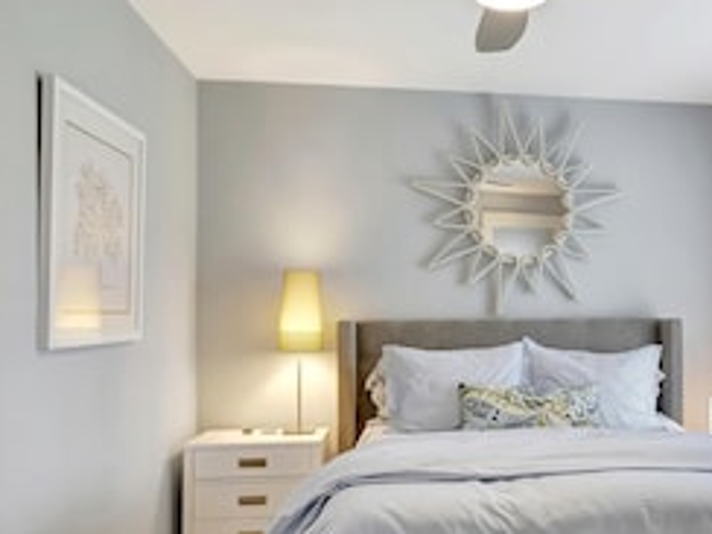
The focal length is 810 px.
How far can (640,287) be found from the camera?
14.4ft

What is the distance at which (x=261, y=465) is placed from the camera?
153 inches

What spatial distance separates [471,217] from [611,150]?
0.91m

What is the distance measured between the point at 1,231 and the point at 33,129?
38cm

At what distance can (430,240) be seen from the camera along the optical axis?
4453 millimetres

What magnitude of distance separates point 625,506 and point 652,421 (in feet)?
5.83

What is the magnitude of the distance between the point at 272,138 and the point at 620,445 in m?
2.70

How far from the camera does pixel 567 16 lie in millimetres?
3270

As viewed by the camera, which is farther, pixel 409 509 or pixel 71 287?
pixel 71 287

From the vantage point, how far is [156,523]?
3718 mm

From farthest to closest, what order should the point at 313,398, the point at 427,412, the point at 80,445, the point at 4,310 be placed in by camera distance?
the point at 313,398 > the point at 427,412 > the point at 80,445 > the point at 4,310

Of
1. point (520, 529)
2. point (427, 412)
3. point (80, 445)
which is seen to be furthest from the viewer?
point (427, 412)

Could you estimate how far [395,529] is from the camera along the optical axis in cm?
204

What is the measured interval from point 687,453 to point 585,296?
2.15 m

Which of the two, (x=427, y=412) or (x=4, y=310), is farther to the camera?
(x=427, y=412)

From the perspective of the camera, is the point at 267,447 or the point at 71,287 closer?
the point at 71,287

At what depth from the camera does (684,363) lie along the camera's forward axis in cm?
435

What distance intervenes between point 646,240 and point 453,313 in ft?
3.90

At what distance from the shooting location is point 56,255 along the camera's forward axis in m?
2.76

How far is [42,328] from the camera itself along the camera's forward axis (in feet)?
8.76

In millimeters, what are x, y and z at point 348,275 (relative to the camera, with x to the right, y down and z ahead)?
(-4, 56, 4485)

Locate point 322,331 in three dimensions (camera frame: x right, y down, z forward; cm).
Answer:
(-14, 35, 439)

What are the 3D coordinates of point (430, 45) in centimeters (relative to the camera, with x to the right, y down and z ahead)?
(36, -100, 375)
